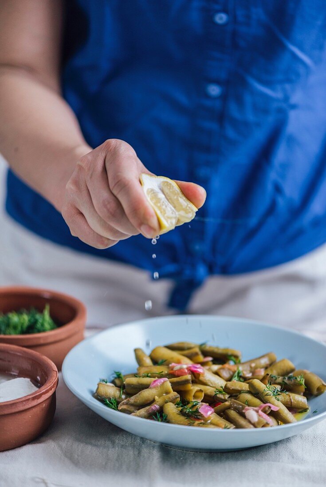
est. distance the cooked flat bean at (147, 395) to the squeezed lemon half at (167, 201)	14 centimeters.
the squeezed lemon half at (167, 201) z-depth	62 centimeters.
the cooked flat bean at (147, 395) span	4 centimeters.
